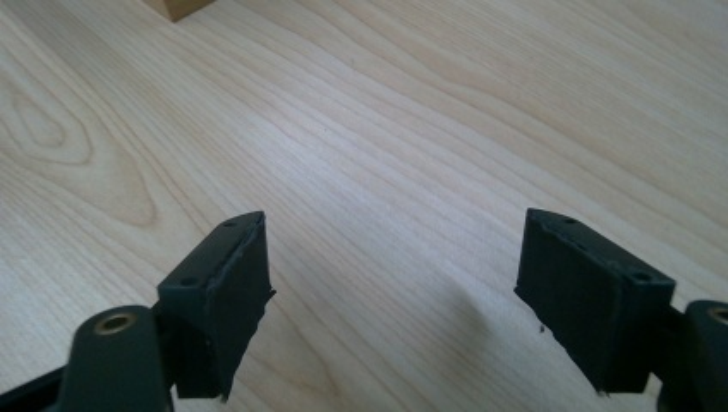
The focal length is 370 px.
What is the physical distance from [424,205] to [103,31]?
0.157 meters

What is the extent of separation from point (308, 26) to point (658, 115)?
159 mm

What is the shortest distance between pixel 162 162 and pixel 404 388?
0.111 m

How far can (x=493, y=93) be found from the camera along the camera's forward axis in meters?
0.160

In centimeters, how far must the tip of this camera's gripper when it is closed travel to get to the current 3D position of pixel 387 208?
1.9

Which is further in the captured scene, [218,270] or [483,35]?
[483,35]

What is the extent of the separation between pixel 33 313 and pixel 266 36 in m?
0.133

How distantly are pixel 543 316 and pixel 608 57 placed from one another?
15.2 cm

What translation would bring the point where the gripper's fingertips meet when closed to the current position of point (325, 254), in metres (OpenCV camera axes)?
(-0.021, 0.009, 0.009)

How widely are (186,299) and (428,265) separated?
0.079 m

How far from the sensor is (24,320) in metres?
0.106

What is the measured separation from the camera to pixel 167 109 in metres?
0.144

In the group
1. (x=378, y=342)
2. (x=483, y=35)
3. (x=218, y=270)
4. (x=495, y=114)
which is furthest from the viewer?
(x=483, y=35)

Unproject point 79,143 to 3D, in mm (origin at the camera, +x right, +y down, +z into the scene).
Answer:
(-103, -23, 135)

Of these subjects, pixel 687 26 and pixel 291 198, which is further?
pixel 687 26

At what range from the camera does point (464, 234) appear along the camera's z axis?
12.8 cm

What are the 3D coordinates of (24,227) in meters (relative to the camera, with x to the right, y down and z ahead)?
(-0.109, 0.007, 0.119)

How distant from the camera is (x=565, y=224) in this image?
83mm

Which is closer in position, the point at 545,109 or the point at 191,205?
the point at 191,205

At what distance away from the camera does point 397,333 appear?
0.112m

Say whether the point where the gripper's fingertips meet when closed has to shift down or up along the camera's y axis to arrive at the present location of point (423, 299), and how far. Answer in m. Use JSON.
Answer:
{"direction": "down", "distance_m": 0.023}

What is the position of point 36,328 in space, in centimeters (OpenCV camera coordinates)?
(-9.3, 3.5, 10.6)

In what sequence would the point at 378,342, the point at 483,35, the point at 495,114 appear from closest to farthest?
the point at 378,342 < the point at 495,114 < the point at 483,35

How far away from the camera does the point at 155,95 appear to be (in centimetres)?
14.7

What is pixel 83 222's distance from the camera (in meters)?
0.121

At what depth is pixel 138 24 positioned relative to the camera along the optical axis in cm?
16.5

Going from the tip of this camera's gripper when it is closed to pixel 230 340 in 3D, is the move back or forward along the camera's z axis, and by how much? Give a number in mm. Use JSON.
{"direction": "back", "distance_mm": 43}
